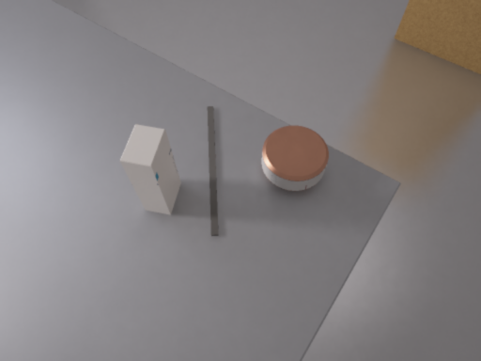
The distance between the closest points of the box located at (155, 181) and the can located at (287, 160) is 11 cm.
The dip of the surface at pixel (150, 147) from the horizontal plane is 0°.
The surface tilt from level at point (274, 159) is 1°.
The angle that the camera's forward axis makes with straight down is 29°.
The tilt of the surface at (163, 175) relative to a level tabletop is 90°.
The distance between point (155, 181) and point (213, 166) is 12 cm.
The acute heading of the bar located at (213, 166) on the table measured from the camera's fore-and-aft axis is 2°.
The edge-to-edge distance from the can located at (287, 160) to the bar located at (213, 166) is 6 cm.
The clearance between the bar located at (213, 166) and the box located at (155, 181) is 4 cm.
